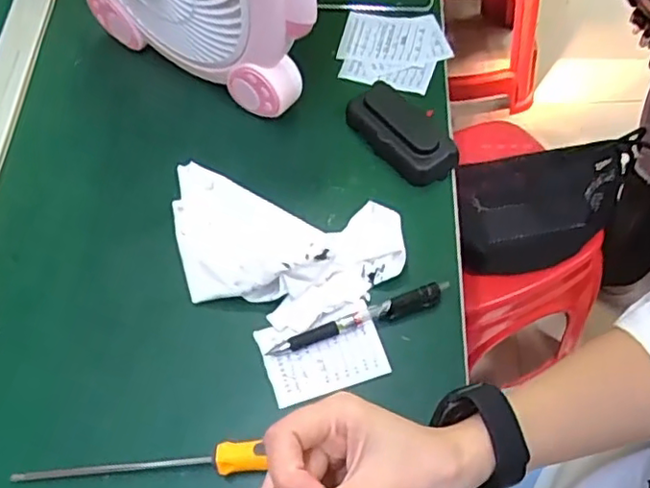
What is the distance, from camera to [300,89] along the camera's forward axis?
0.561 metres

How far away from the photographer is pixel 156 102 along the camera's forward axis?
0.607 m

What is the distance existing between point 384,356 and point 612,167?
0.489 metres

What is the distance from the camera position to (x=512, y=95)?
1362 millimetres

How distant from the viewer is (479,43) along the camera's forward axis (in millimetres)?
1462

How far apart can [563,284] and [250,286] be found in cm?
48.5

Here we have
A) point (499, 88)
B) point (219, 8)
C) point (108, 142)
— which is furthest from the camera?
point (499, 88)

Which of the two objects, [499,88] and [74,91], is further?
[499,88]

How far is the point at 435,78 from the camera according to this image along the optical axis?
59.0cm

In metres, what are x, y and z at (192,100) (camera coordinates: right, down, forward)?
(-0.121, -0.130, 0.600)

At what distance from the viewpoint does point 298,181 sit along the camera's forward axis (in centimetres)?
54.5

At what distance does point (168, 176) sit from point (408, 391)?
10.90 inches

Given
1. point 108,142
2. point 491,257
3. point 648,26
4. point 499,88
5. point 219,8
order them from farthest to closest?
1. point 499,88
2. point 648,26
3. point 491,257
4. point 108,142
5. point 219,8

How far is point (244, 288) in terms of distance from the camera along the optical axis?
473 mm

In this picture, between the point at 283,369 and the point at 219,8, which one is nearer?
the point at 283,369

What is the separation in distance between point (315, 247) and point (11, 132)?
1.033 feet

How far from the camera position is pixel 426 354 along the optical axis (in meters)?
0.452

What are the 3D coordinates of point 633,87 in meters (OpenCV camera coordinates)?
(0.664, -0.332, 1.337)

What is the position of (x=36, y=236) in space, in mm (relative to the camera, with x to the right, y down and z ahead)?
(-240, -4, 535)

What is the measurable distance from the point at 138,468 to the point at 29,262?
0.669 ft

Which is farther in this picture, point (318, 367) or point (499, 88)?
point (499, 88)

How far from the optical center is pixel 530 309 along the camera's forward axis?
80.2 cm

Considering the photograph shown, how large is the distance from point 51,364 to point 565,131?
121.1 centimetres
